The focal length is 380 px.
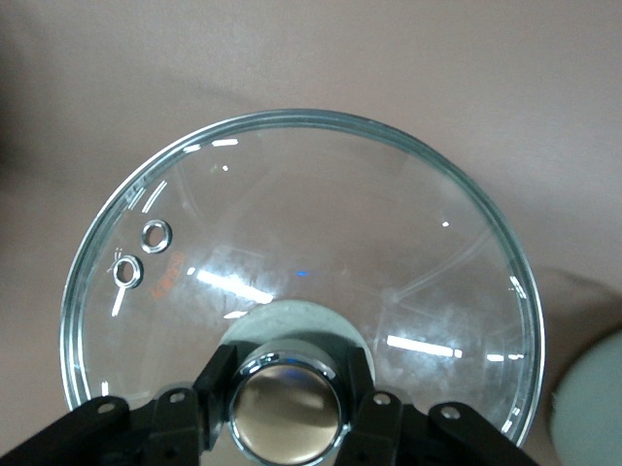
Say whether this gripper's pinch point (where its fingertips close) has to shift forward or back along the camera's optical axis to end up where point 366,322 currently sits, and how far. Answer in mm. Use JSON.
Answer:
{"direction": "forward", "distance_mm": 65}

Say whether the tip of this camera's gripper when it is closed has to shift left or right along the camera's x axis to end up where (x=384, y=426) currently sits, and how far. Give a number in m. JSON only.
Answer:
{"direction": "right", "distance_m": 0.029}

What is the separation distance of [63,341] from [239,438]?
0.110 meters

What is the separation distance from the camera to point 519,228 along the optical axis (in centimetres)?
37.6

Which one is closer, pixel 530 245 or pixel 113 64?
pixel 113 64

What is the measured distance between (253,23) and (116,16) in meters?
0.121

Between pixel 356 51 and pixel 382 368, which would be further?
pixel 356 51

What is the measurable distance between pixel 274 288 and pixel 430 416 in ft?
0.442

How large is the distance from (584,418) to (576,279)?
139 mm

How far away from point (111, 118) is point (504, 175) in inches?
15.00

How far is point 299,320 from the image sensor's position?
0.158 m

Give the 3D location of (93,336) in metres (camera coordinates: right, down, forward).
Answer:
(-0.111, 0.050, 0.188)

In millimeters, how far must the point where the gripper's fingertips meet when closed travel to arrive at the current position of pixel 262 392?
35

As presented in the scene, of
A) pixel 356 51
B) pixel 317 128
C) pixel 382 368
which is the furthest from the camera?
pixel 356 51

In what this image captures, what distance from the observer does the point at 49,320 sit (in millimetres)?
433

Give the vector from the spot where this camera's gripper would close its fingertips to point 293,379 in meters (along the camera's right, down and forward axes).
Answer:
(0.003, -0.013, -0.033)

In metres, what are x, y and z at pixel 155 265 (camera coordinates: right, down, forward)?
(-0.079, 0.014, 0.188)

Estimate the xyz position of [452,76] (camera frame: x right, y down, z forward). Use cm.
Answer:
(12.4, -14.4, 33.4)

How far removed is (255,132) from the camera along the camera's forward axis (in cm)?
18.6

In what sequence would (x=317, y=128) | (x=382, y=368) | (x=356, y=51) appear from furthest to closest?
(x=356, y=51) → (x=382, y=368) → (x=317, y=128)

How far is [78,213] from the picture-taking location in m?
0.389

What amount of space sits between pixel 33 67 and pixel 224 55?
0.589ft

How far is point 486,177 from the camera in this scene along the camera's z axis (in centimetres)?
36.2

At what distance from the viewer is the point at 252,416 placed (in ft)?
0.431

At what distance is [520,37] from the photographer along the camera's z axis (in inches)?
12.69

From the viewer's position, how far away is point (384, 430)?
0.316ft

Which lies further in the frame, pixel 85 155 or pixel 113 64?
pixel 85 155
